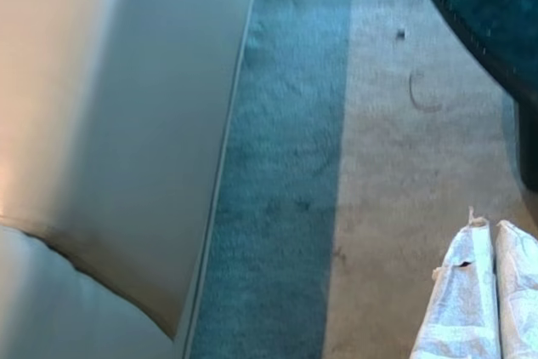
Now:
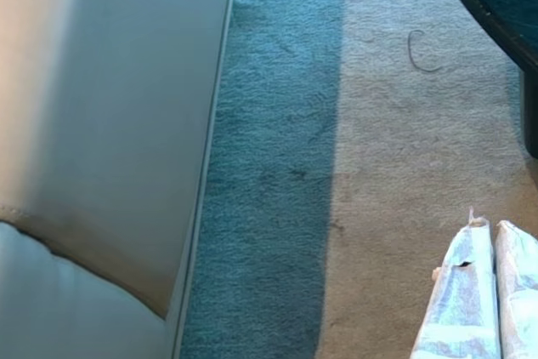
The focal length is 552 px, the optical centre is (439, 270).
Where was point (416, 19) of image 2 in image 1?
[417, 61]
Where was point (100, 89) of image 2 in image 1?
[125, 119]
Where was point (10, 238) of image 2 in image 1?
[40, 252]
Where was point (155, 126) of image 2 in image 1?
[173, 155]
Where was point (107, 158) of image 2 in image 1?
[128, 183]
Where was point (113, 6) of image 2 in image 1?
[139, 45]
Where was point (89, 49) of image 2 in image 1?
[117, 83]
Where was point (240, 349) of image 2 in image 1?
out of view
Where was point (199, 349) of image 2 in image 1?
out of view
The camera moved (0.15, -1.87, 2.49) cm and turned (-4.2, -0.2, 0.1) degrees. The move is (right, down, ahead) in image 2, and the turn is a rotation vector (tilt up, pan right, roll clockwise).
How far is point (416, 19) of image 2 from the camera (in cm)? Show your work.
Match in image 1: (417, 61)
Lens distortion: small
With the camera's turn undone = (417, 61) rotated by (4.2, 0.2, -0.1) degrees = (418, 13)
Disparity in y = 13 − 19 = -6 px, too small to triangulate
Depth by eye ≈ 95.0 cm
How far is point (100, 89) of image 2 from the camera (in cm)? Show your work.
Match in image 1: (125, 119)
Lens distortion: small
With the camera's turn undone = (125, 119) rotated by (4.2, 0.2, -0.1) degrees = (120, 75)
Disparity in x = 120 − 100 = 20 px
Pixels from centre = 120 − 439 = -319 px
Depth = (focal length × move right − pixels from centre × move ahead) / disparity = (552 × 0.15 − (-319) × 2.49) / 20 = (82.8 − (-794.31)) / 20 = 877.11 / 20 = 43.9 cm
